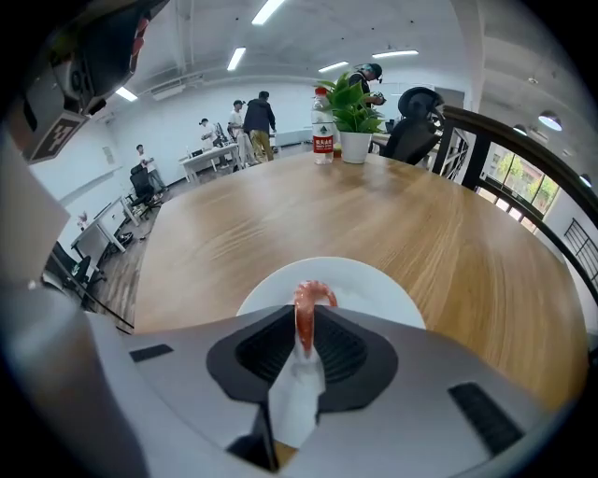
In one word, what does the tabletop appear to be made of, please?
Wood

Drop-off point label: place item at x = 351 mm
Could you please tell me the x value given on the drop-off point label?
351 mm

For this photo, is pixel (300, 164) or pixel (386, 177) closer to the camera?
Pixel (386, 177).

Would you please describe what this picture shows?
A gripper holds a curled pink shrimp-like item over a white plate on a round table, with a plant, a bottle and several people in a bright office behind it.

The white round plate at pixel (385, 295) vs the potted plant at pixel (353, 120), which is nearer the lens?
The white round plate.

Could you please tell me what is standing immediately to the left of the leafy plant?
A bottle with a red label

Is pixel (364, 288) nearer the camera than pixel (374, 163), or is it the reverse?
Pixel (364, 288).

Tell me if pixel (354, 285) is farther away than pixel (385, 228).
No.

